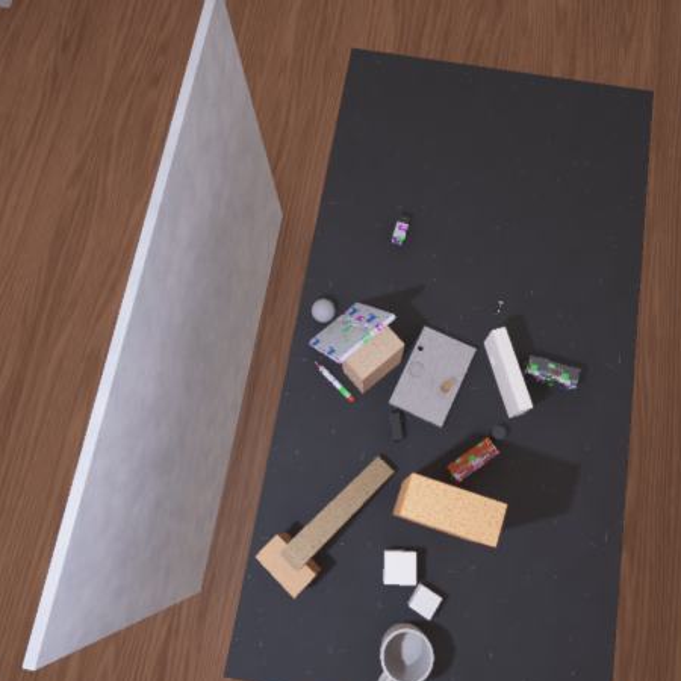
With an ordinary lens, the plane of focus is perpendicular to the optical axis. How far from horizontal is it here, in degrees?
about 16°

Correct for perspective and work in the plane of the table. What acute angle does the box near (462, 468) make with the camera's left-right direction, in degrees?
about 35°

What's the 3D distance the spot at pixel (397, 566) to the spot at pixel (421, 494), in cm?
about 24 cm

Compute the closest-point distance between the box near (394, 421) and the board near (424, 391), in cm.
about 1 cm

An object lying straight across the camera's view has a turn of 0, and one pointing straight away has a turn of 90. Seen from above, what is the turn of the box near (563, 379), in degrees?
about 17°

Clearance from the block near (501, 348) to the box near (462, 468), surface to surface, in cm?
about 6 cm

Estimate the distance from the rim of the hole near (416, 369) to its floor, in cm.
about 1 cm

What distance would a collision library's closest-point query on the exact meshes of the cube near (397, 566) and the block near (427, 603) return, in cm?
about 1 cm

